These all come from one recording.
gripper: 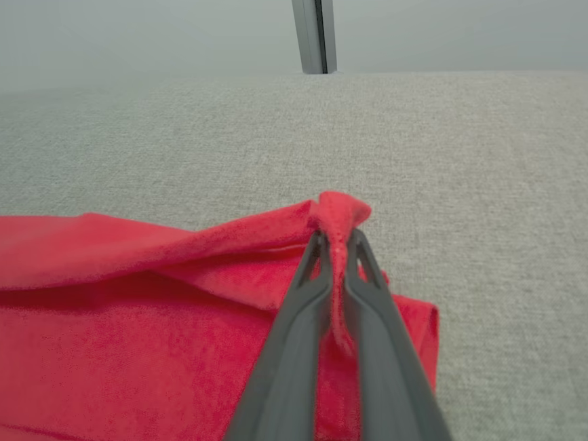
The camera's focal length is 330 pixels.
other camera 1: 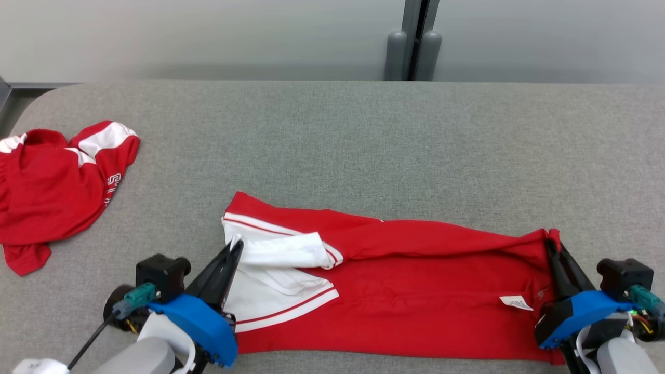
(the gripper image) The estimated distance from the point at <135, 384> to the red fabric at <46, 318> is 5.3 centimetres.
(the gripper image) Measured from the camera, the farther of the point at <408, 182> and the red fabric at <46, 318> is the point at <408, 182>.
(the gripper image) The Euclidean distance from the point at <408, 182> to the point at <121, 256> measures 13.9 centimetres.
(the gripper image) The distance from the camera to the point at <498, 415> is 9.8 centimetres.
